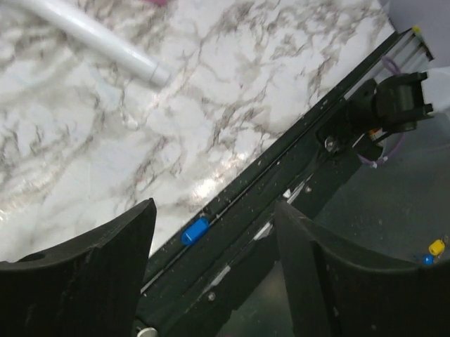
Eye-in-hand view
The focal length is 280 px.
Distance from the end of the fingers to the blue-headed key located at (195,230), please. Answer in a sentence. The straight-line distance between the gripper tips and the blue-headed key located at (195,230) is 10.6 inches.
